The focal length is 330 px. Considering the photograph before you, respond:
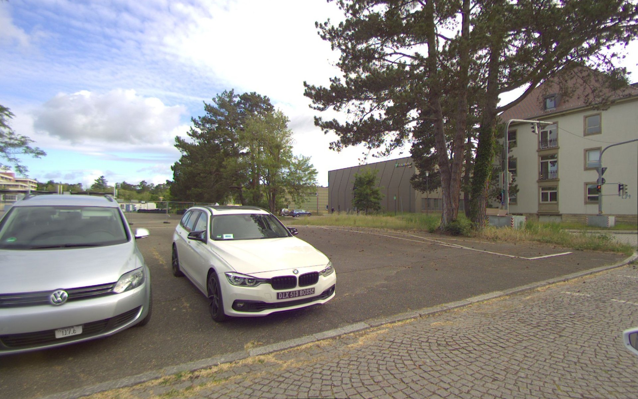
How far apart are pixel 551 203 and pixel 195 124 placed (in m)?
47.3

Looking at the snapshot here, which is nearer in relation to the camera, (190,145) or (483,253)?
(483,253)

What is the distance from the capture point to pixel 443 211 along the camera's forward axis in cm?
1701

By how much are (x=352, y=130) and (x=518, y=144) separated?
3479cm

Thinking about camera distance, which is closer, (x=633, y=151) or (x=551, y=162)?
(x=633, y=151)

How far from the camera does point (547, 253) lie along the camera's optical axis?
1021cm

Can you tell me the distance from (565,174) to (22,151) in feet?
148

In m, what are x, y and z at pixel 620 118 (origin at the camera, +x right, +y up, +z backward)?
(29.63, 7.90, -32.41)

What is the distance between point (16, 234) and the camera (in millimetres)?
4650

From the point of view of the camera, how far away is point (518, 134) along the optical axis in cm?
4069

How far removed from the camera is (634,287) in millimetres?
6364

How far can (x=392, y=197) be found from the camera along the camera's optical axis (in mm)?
59744

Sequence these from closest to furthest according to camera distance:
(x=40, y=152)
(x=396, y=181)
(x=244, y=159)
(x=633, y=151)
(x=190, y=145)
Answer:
1. (x=40, y=152)
2. (x=633, y=151)
3. (x=190, y=145)
4. (x=244, y=159)
5. (x=396, y=181)

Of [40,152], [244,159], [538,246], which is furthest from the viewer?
[244,159]

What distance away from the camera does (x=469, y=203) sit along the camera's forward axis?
16.8m

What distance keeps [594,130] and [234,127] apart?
41053 millimetres

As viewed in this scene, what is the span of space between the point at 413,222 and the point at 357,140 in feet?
22.7

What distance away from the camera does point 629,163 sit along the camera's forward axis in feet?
104

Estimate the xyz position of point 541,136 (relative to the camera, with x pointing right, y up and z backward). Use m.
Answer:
(27.06, 7.71, -40.23)

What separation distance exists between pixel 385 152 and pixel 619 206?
27282 millimetres

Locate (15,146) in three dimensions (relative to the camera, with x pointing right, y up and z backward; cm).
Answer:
(-1092, 190, -1168)

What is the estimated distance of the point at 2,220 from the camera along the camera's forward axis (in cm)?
401

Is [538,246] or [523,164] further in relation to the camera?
[523,164]
